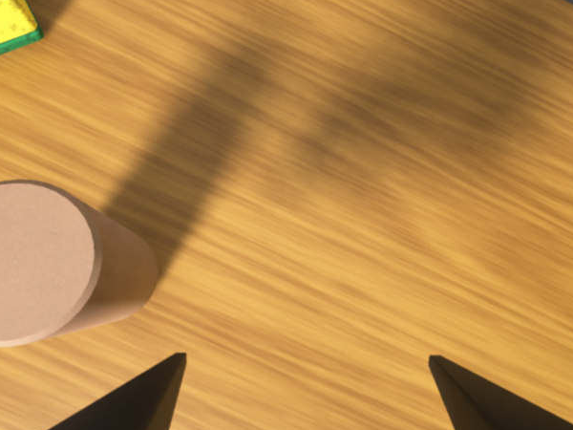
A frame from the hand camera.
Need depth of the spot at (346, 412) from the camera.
18.0 centimeters.
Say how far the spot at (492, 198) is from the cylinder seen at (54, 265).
20.2 centimeters.
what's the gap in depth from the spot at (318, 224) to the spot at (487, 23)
3.8 centimeters.
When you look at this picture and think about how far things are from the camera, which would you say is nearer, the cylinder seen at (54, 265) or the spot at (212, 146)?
The cylinder seen at (54, 265).
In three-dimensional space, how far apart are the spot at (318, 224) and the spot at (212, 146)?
6.4 centimeters.
